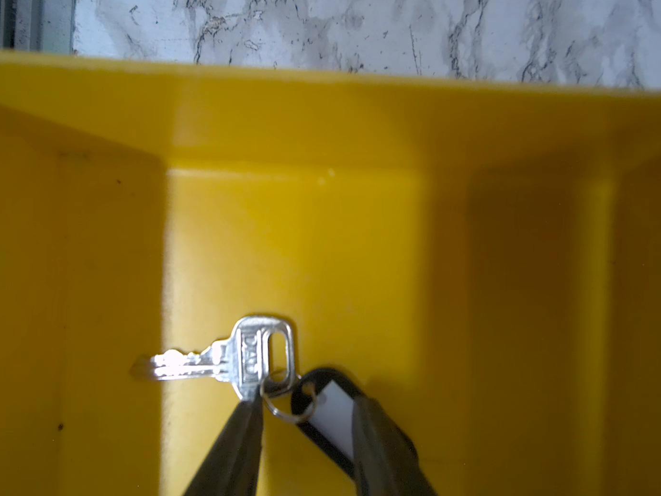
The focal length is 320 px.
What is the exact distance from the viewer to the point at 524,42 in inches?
11.86

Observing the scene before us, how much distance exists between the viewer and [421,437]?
112 millimetres

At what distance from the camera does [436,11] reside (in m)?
0.28

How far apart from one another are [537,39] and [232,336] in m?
0.36

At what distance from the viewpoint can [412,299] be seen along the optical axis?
0.11 meters

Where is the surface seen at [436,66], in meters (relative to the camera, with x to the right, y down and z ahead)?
(0.089, -0.145, 0.281)

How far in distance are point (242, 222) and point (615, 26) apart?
0.41 m

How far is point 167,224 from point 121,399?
2.14 inches

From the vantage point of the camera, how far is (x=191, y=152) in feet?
0.31

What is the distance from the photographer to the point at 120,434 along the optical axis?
99 millimetres

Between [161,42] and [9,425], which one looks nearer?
[9,425]

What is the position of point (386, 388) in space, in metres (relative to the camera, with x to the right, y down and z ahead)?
(0.018, 0.042, 0.108)

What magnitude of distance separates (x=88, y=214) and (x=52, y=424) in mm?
61

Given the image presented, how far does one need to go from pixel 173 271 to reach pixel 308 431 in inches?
2.50

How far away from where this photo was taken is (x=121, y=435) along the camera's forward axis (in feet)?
0.33

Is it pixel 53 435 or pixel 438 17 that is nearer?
pixel 53 435

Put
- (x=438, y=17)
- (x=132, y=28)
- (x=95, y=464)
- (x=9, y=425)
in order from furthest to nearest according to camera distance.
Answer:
(x=438, y=17)
(x=132, y=28)
(x=95, y=464)
(x=9, y=425)

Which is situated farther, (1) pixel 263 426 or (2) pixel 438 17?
(2) pixel 438 17

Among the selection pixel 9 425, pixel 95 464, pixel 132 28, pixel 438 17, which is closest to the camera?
pixel 9 425

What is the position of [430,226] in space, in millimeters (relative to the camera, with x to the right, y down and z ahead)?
(33, -7, 112)

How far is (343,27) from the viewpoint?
0.26 m

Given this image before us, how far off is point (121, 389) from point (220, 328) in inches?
1.44

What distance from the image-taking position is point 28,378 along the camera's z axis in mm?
82
